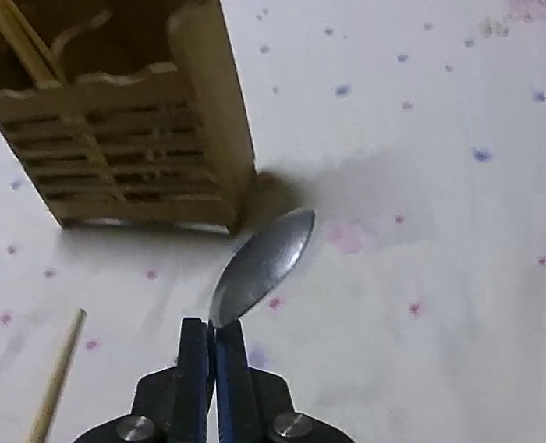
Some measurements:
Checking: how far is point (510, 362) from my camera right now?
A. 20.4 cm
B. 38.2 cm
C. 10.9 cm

A

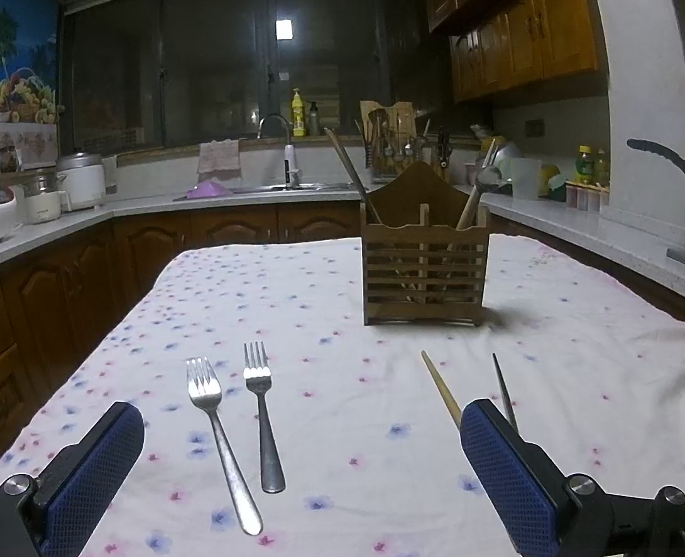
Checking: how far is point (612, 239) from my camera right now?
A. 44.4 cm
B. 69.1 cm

B

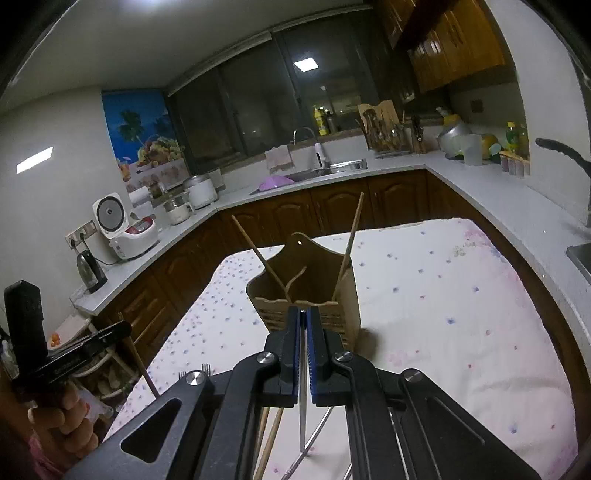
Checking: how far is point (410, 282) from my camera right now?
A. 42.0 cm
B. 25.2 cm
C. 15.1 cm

A

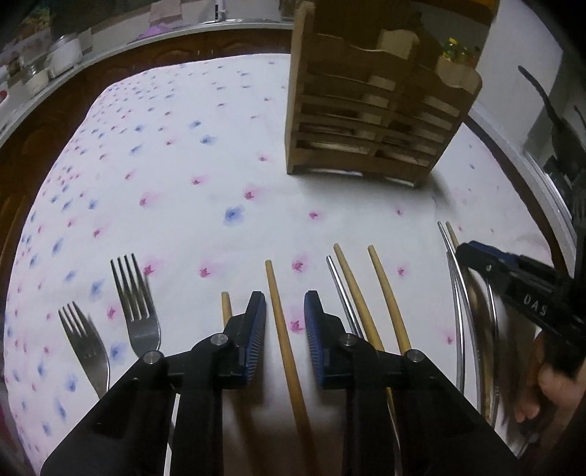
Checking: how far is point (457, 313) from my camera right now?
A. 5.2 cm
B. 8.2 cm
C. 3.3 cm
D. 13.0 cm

D

